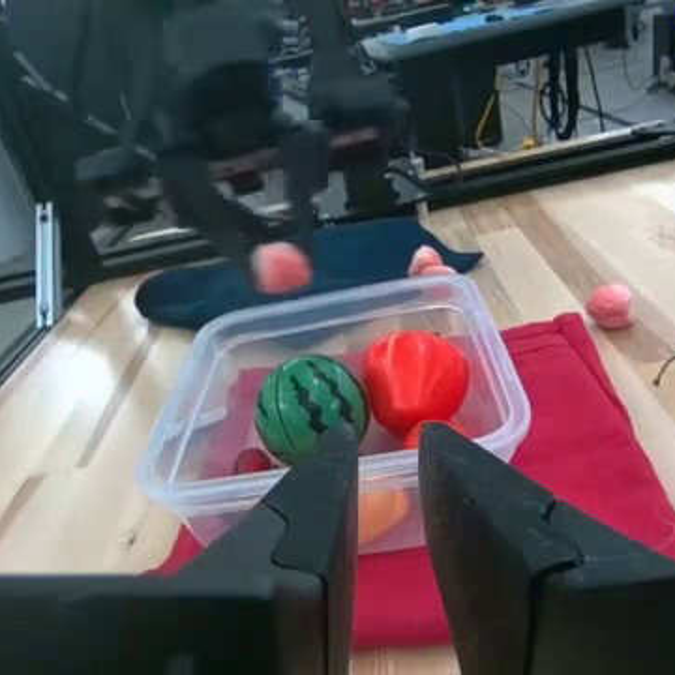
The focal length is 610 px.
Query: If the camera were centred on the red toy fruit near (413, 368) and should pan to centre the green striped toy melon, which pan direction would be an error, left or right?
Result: right
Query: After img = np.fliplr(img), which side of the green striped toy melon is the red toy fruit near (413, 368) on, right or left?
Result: left
